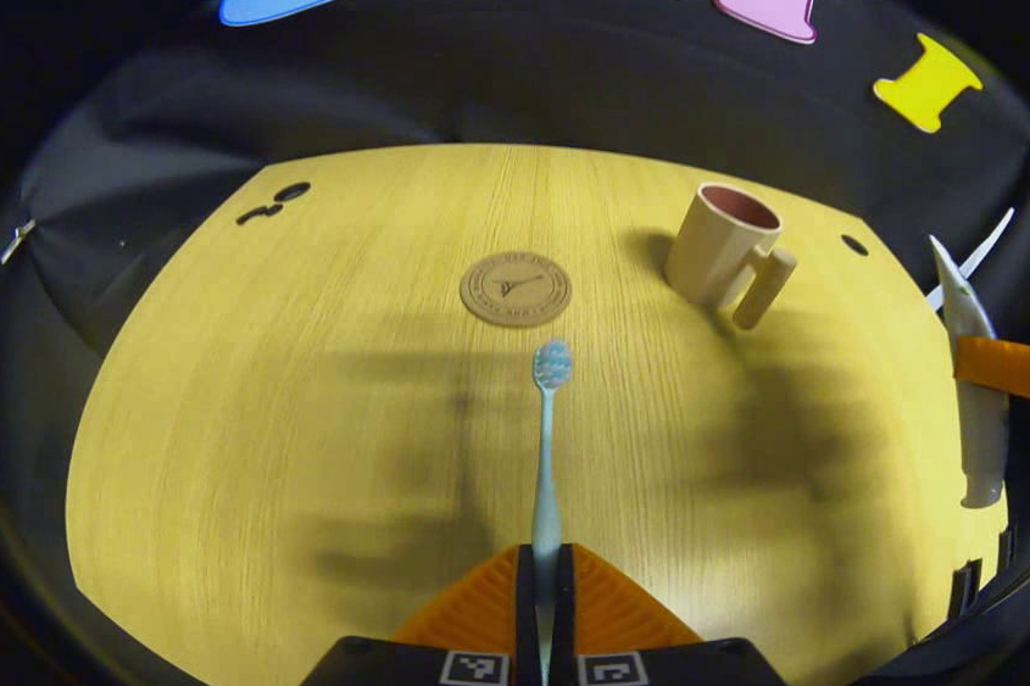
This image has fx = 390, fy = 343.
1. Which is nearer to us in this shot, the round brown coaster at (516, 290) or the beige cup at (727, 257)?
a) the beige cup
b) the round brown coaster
a) the beige cup
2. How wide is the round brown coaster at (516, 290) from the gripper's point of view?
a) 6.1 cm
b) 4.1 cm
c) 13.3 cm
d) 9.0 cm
d) 9.0 cm
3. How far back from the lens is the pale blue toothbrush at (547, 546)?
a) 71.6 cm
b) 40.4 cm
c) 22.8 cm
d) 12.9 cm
d) 12.9 cm
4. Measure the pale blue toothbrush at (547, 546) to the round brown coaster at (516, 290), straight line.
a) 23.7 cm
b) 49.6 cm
a) 23.7 cm
